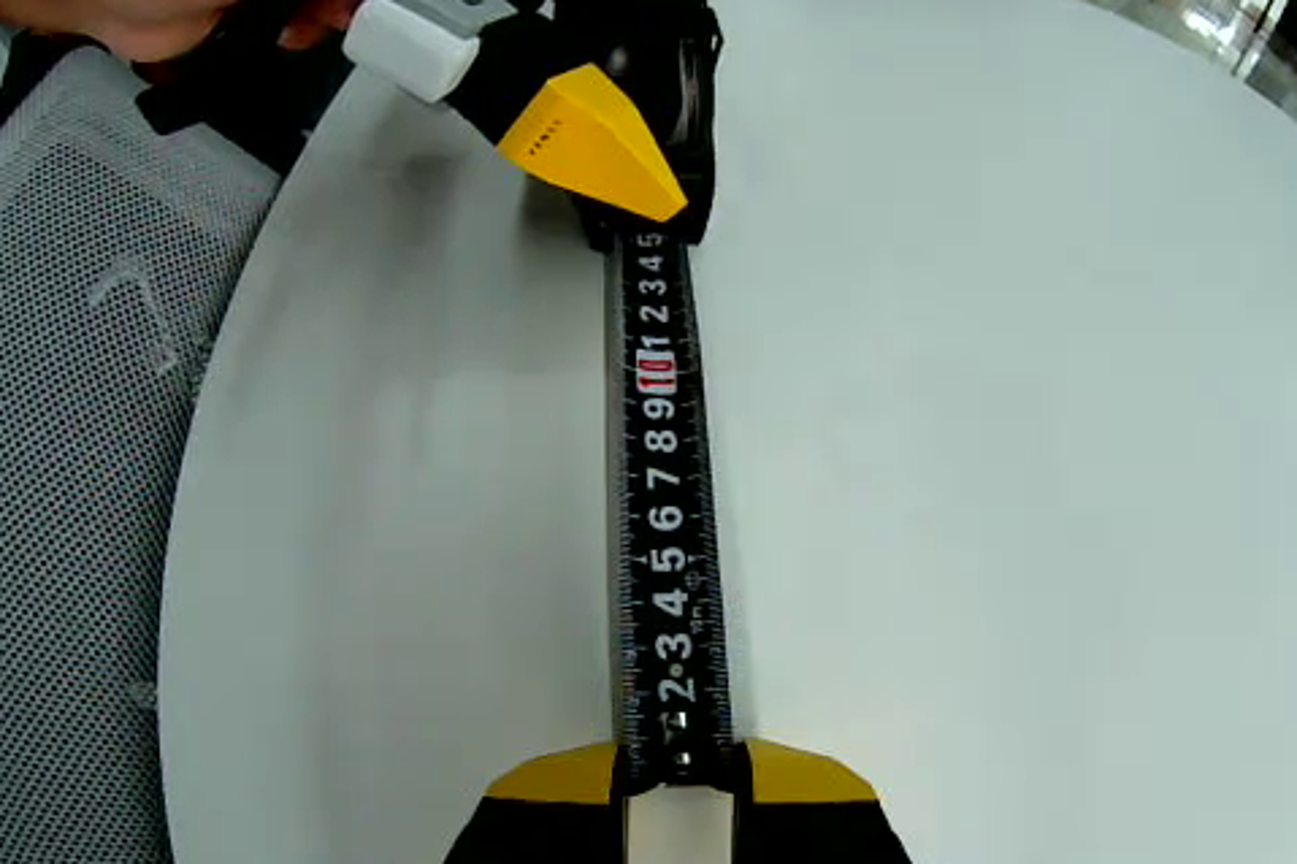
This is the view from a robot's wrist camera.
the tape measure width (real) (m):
0.021
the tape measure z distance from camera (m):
0.119
